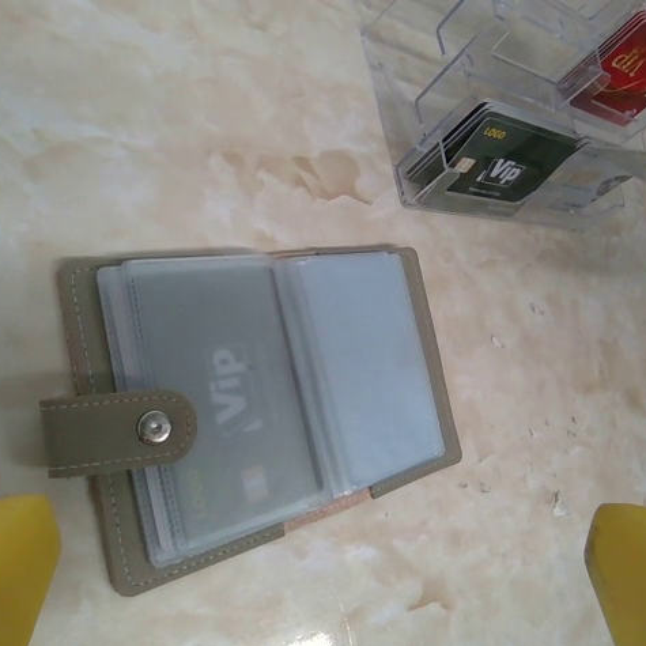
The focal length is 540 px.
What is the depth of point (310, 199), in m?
0.24
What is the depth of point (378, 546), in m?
0.21
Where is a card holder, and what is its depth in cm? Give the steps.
Pixel: (302, 357)
Edge pixels: (209, 256), (272, 539)
Span in the image = √((272 - 209)² + (539 - 256)²) = 290 px
True span ≈ 10.2 cm
Distance from the camera = focal length × true span / span in the image = 540 × 10.2 / 290 = 19.0 cm
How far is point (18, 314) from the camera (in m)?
0.16
